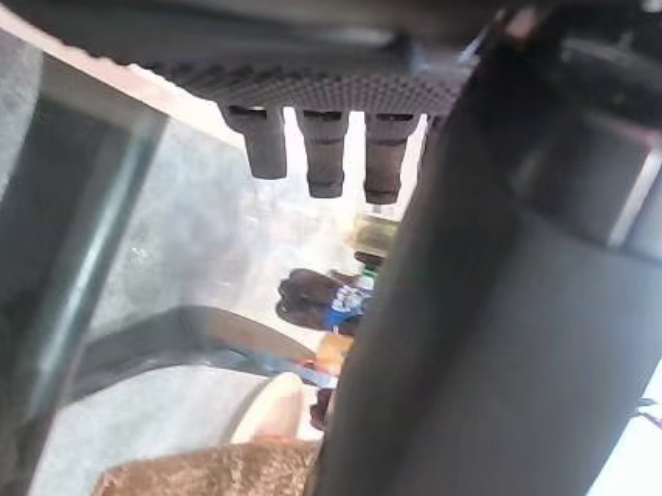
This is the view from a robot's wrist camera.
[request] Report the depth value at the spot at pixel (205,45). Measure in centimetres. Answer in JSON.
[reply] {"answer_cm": 6.2}
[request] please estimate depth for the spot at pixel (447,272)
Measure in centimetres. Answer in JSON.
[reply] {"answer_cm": 6.4}
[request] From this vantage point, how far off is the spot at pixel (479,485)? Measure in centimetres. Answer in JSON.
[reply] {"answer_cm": 6.7}
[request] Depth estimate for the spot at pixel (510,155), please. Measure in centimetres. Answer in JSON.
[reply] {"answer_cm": 5.6}
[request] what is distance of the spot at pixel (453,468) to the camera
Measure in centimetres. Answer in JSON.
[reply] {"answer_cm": 6.8}
